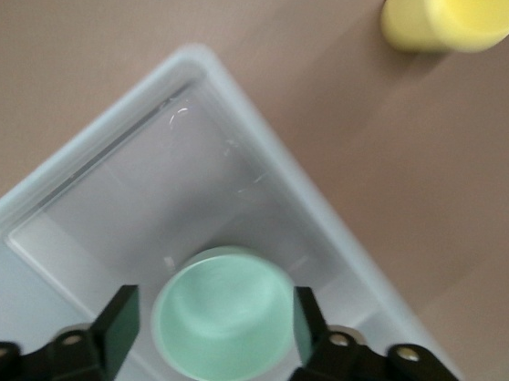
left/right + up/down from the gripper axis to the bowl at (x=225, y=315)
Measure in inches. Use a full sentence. The sideways and vertical offset from the gripper's axis to the bowl at (x=225, y=315) is 0.1 inches to the left and 3.9 inches down.
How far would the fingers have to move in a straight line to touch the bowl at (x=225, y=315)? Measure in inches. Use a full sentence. The straight-line distance between the gripper tips and the bowl at (x=225, y=315) is 7.7 inches.
